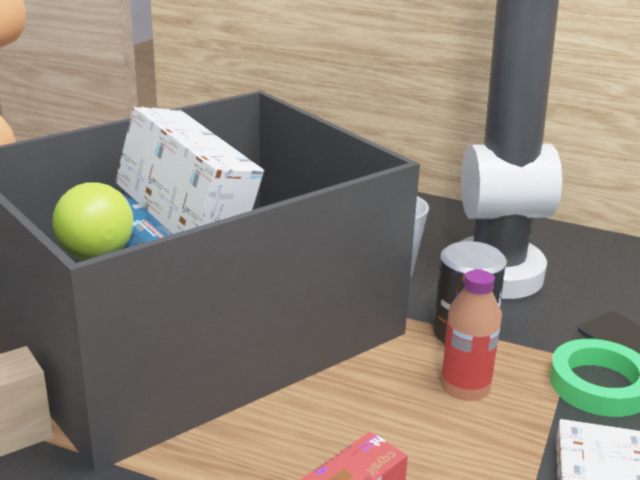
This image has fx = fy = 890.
straight-line distance the bottle at (471, 339) to the box at (184, 171) (cm)	34.2
farther from viewpoint the bottle at (471, 339) vs the surface at (217, 102)	surface at (217, 102)
the box at (184, 171) compared to the surface at (532, 279), nearer	box at (184, 171)
the surface at (543, 228) vs the surface at (548, 162) farther	surface at (543, 228)
depth of the surface at (304, 141) (cm)	110.1
dist the surface at (217, 102) to the surface at (174, 83) (cm)	44.5
extra camera distance the surface at (174, 83) compared to the surface at (566, 237) (cm)	23.8
